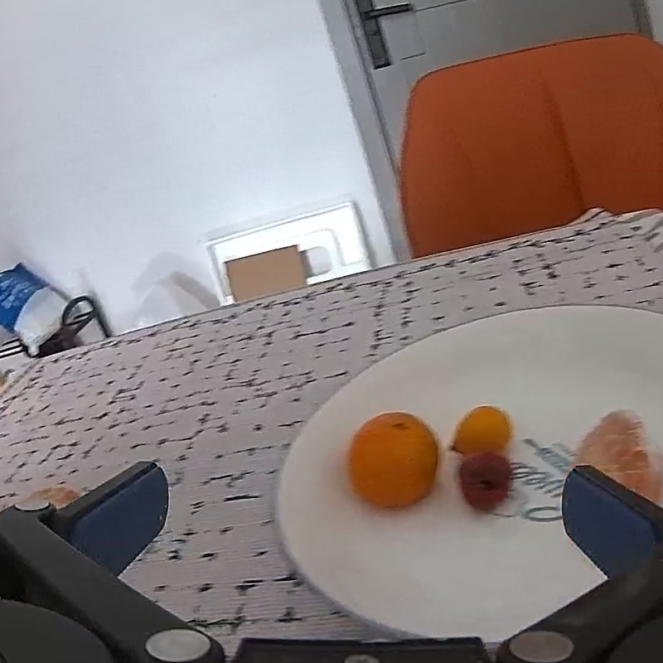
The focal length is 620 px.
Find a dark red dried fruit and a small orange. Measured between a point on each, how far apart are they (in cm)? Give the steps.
Dark red dried fruit: pixel (484, 474), depth ≈ 24.0 cm
Small orange: pixel (392, 452), depth ≈ 25.1 cm
Difference in the image plane ≈ 3.7 cm
Depth difference = 25.1 - 24.0 = 1.1 cm
Distance = √(difference in the image plane² + depth difference²) = √(3.7² + 1.1²) = 3.9 cm
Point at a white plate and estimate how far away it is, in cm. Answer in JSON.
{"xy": [433, 568], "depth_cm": 22.4}
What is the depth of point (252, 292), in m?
1.842
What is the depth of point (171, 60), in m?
1.628
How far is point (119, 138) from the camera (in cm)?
173.8
